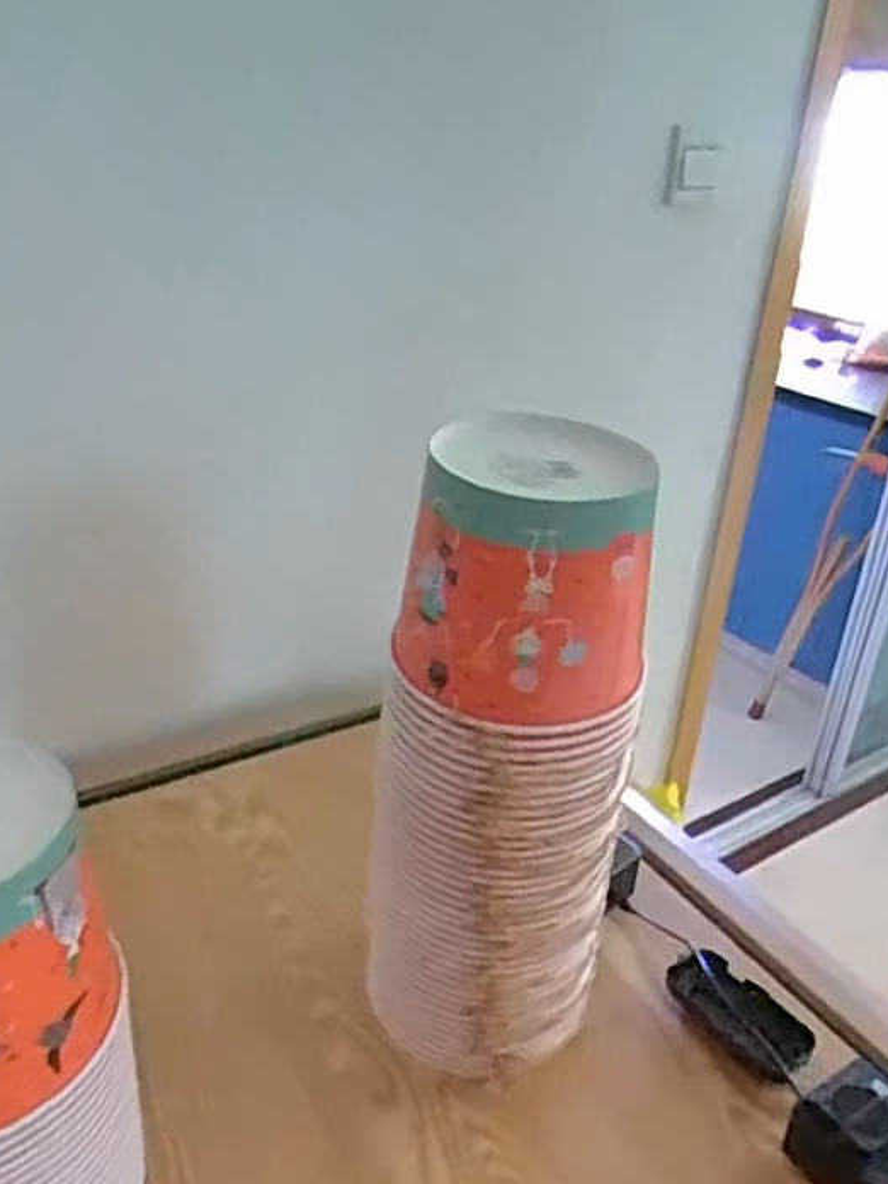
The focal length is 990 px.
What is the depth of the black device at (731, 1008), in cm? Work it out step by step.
Endpoints: (675, 961), (801, 1069)
Actual size ≈ 12.2 cm
Size in the image = √((801 - 675)² + (1069 - 961)²) = 166 px
Depth = focal length × actual size / size in the image = 990 × 12.2 / 166 = 72.8 cm
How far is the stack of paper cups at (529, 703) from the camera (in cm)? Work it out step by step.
Endpoints: (541, 413), (463, 1075)
Actual size ≈ 41.8 cm
Size in the image = √((541 - 463)² + (1075 - 413)²) = 667 px
Depth = focal length × actual size / size in the image = 990 × 41.8 / 667 = 62.0 cm
